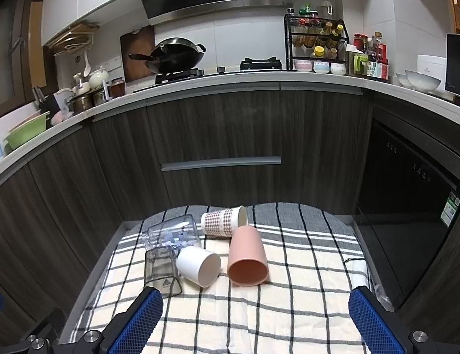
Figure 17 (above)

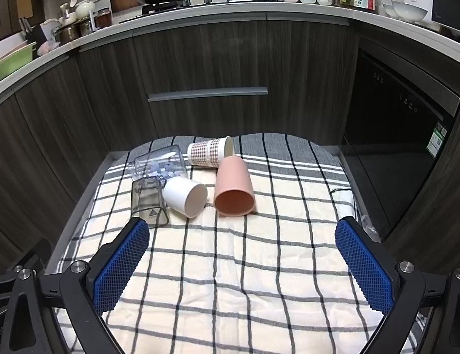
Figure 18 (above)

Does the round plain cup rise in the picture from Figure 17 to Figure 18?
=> yes
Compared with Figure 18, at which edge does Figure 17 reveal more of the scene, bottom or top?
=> top
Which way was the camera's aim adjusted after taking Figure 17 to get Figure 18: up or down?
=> down
